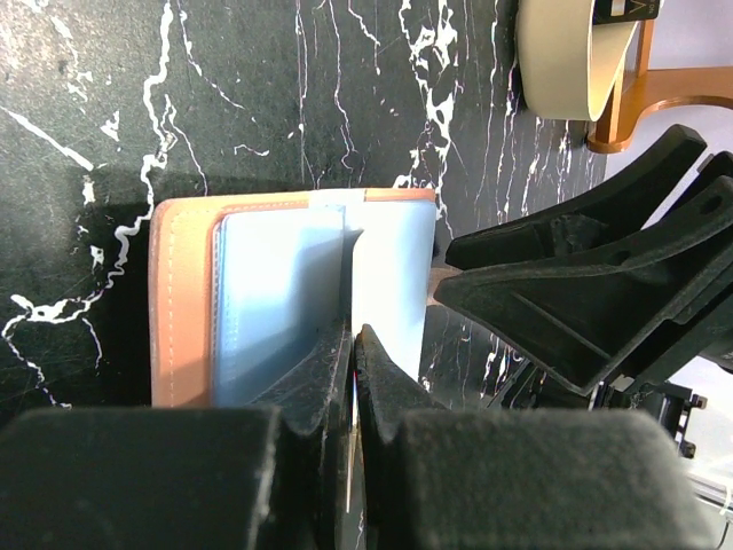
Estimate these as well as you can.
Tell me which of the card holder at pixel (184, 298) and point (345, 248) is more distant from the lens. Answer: Point (345, 248)
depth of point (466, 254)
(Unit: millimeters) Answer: 238 millimeters
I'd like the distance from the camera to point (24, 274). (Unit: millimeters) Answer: 92 millimeters
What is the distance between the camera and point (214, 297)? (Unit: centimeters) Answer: 10.6 centimeters
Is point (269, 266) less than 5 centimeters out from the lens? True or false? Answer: False
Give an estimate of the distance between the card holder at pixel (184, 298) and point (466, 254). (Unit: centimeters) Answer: 16.9 centimeters
